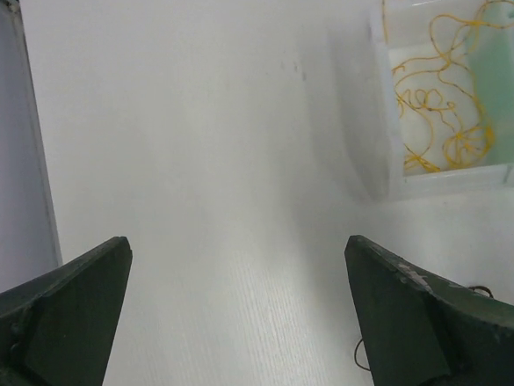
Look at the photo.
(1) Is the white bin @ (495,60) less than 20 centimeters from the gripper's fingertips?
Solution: No.
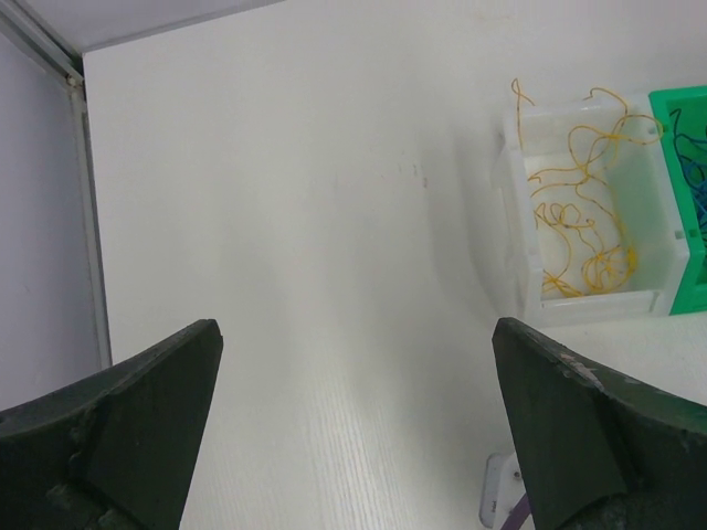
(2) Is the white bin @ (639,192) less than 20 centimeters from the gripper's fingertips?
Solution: No.
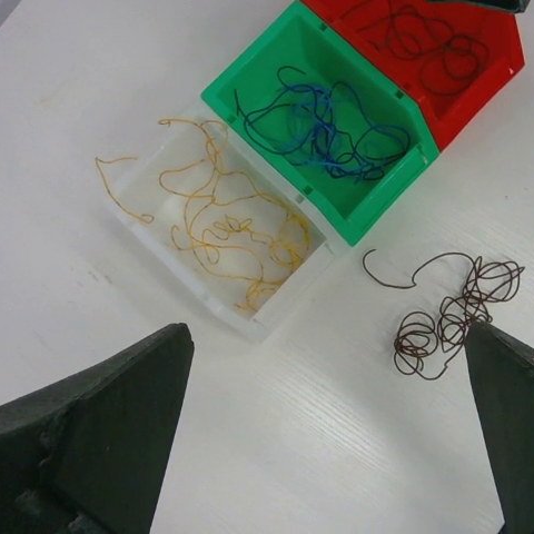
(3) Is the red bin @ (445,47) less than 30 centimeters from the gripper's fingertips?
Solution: No.
